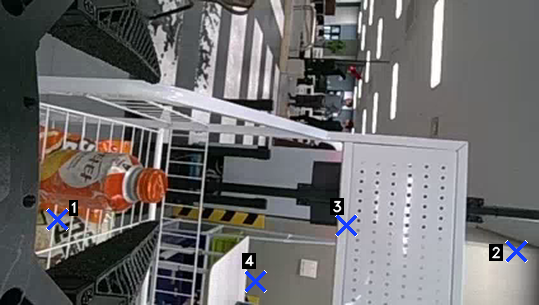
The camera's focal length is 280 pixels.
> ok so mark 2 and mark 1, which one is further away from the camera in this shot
mark 2
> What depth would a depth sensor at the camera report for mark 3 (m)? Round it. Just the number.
0.45
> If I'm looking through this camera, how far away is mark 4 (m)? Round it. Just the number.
2.16
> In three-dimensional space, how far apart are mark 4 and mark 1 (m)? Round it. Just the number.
1.91
